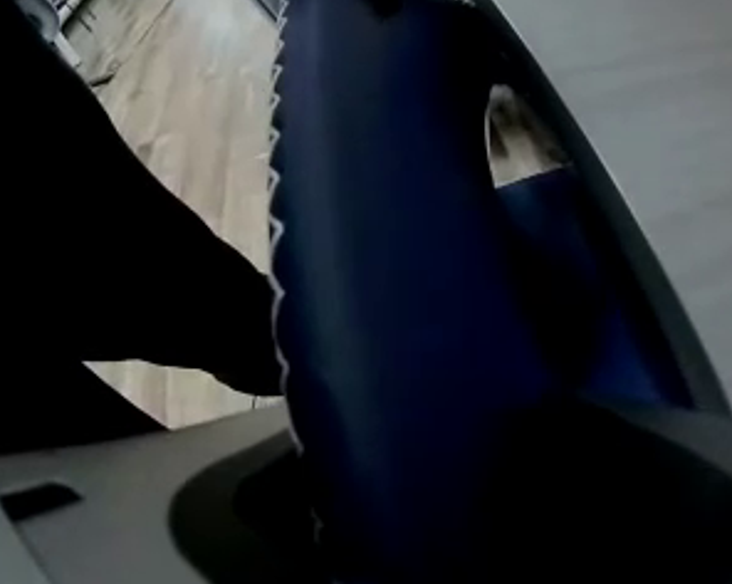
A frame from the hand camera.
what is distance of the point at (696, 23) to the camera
Roughly 0.4 feet from the viewpoint.

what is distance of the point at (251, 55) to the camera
Roughly 4.8 feet from the viewpoint.

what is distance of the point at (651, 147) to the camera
Roughly 0.3 feet from the viewpoint.

